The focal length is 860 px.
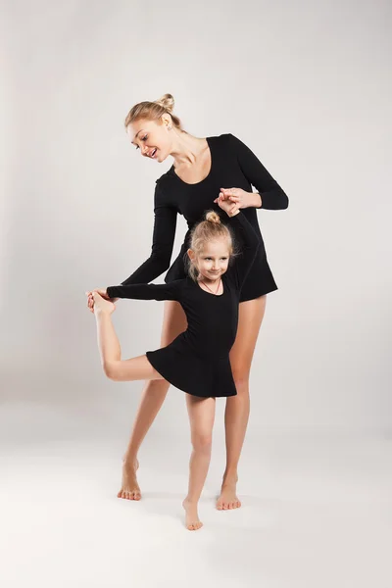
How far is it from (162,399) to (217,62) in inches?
89.7

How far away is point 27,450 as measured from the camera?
13.3 ft

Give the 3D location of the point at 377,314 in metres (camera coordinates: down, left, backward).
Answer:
(0.12, -1.08, -5.14)

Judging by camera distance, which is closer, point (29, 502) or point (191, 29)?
point (29, 502)

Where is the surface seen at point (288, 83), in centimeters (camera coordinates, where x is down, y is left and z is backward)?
(-122, -54, -500)

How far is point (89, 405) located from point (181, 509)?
1.45 m

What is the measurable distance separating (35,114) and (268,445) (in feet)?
7.50

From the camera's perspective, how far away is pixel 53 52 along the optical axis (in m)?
4.88

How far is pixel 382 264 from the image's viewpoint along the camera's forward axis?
17.1ft

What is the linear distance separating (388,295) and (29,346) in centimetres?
215

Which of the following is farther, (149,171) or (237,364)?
(149,171)

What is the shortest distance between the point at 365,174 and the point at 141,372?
2.54 metres

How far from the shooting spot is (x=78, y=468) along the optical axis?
380cm

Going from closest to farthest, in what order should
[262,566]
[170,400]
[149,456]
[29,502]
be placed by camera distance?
[262,566], [29,502], [149,456], [170,400]

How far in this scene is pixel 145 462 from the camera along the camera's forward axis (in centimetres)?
393

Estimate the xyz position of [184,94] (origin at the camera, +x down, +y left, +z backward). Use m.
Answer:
(-1.14, 0.06, -4.93)

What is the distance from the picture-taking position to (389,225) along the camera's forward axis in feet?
17.1

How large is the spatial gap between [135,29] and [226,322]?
244 cm

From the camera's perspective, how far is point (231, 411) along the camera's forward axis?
138 inches

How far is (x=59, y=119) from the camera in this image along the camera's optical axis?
16.1ft

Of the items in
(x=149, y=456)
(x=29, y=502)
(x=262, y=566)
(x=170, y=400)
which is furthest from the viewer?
(x=170, y=400)

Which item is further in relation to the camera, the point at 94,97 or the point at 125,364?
the point at 94,97

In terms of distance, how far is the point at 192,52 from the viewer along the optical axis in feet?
16.3
